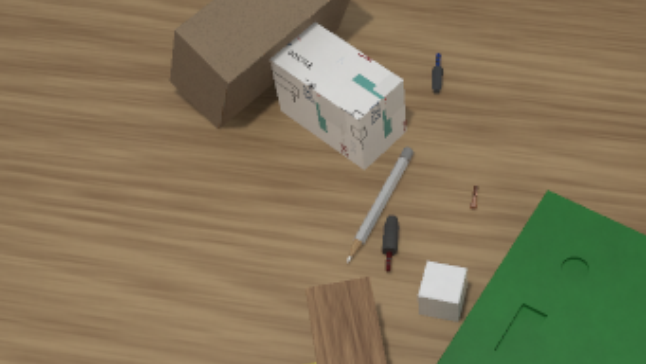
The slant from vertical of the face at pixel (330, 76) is 90 deg.
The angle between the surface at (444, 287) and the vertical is 90 deg.
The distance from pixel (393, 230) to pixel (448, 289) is 0.064 m.
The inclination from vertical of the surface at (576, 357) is 90 deg.
